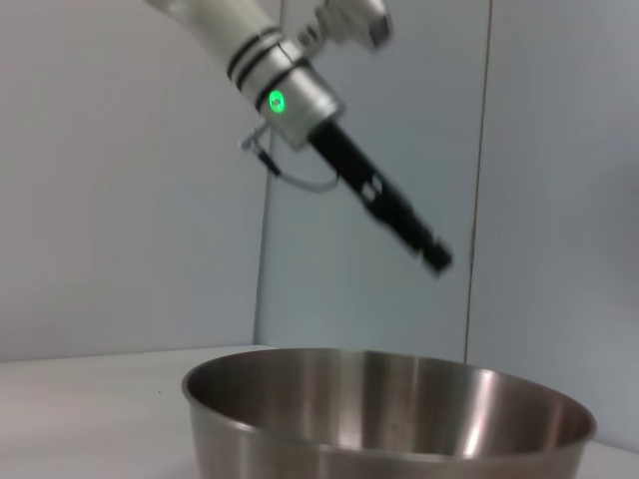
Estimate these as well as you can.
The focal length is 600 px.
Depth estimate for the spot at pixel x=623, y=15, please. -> 23.1 inches.
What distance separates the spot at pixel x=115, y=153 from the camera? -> 31.1 inches.
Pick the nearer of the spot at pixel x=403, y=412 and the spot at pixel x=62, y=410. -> The spot at pixel x=403, y=412.
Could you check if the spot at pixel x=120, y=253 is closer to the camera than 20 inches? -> Nope.
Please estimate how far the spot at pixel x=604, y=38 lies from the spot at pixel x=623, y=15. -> 1.0 inches.
